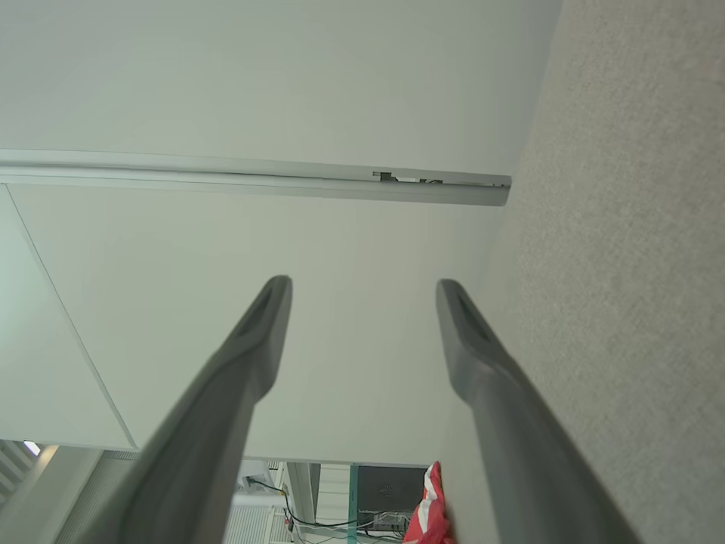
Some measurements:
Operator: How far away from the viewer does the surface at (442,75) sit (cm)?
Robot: That's 60.1 cm.
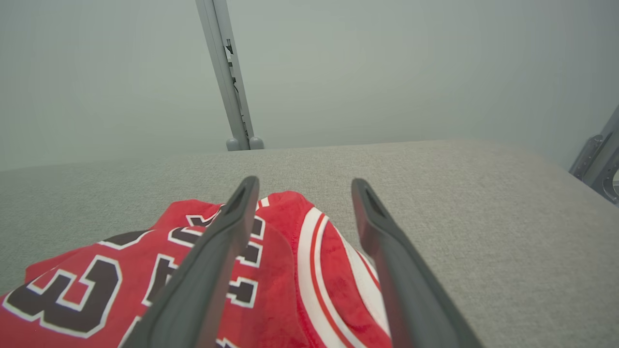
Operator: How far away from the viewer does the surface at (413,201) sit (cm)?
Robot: That's 26.1 cm.
